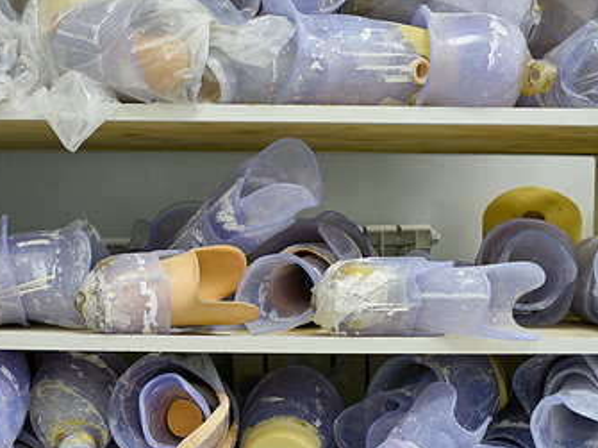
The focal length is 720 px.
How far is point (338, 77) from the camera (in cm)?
93.8
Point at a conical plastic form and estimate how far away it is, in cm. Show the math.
Pixel: (256, 199)
Edge pixels: (175, 248), (315, 157)
Apparent size = √((315 - 175)² + (248 - 157)²) = 167 px
True size ≈ 23.2 cm
Distance from the camera = focal length · true size / apparent size = 720 · 23.2 / 167 = 100.0 cm
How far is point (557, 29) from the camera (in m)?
1.044
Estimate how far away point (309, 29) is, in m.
0.936
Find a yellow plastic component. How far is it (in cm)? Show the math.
Pixel: (534, 209)
Edge pixels: (488, 206), (581, 215)
Apparent size = √((581 - 488)² + (215 - 206)²) = 93 px
True size ≈ 15.7 cm
Distance from the camera = focal length · true size / apparent size = 720 · 15.7 / 93 = 121.5 cm
